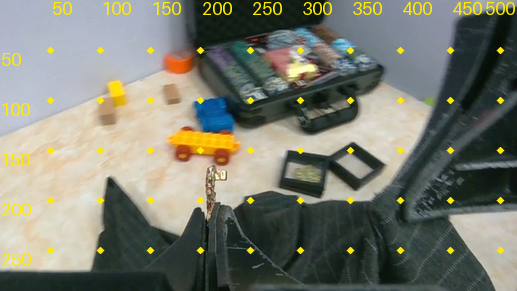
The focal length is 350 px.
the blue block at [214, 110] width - 59 mm
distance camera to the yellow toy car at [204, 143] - 577 mm
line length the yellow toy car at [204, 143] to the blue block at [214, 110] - 86 mm
